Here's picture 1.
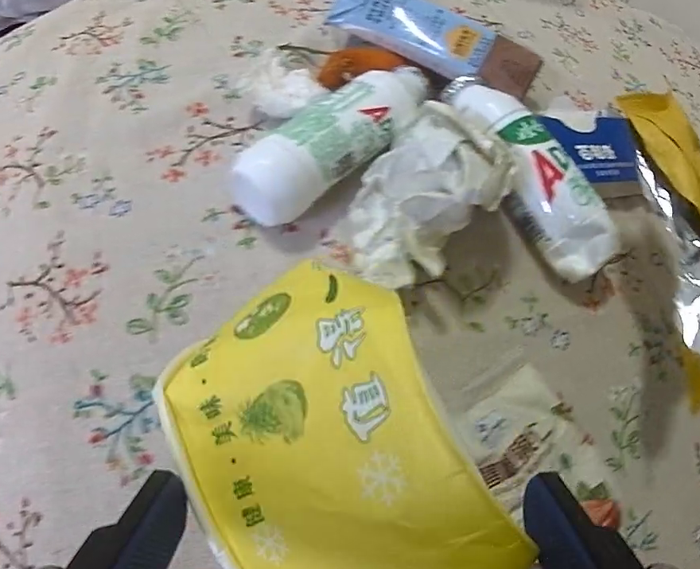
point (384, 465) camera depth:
98 millimetres
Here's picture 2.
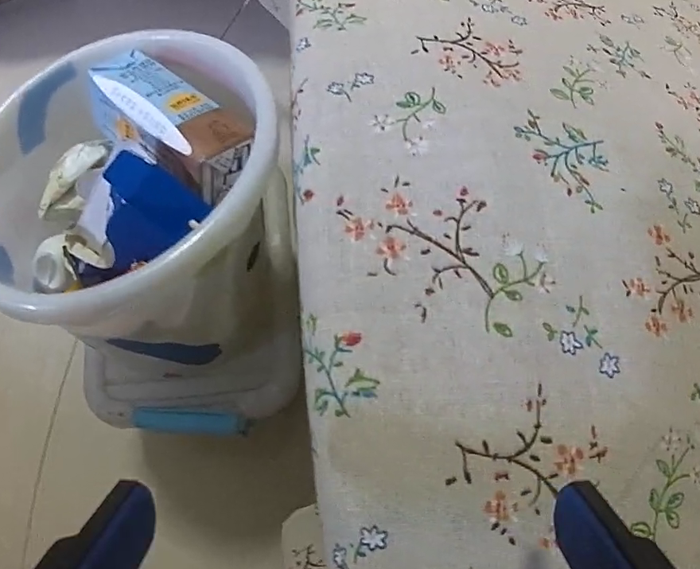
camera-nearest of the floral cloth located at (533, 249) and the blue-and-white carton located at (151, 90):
The floral cloth
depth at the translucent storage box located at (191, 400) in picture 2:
338 millimetres
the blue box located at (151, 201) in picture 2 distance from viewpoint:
205 millimetres
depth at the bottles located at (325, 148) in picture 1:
201 millimetres
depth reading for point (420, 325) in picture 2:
168 millimetres
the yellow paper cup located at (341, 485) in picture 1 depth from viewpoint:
98 millimetres
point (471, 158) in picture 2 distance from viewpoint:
195 millimetres
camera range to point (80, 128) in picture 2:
284 millimetres
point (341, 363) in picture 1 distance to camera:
106 millimetres
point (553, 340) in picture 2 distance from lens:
162 millimetres
